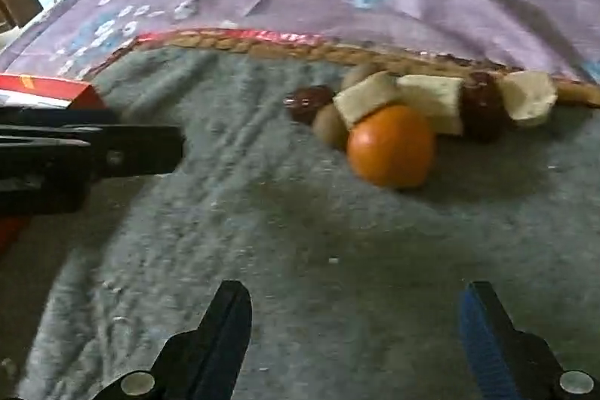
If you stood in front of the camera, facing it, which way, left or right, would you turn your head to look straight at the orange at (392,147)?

left

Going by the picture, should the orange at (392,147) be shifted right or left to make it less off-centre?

left

